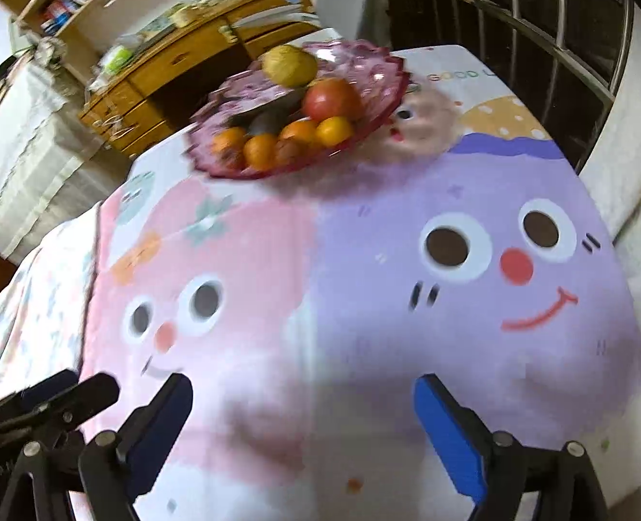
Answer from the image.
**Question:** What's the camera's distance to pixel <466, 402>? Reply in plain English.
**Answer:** The estimated depth of pixel <466, 402> from the camera is 18.5 centimetres.

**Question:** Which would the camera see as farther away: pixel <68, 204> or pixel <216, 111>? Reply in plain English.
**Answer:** Of pixel <68, 204> and pixel <216, 111>, the camera is farther from pixel <68, 204>.

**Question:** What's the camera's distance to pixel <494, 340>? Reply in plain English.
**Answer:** In this image, the depth of pixel <494, 340> is roughly 19.7 centimetres.

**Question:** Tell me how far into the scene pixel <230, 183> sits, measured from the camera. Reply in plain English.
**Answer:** Relative to the camera, pixel <230, 183> sits at a depth of 35.9 centimetres.

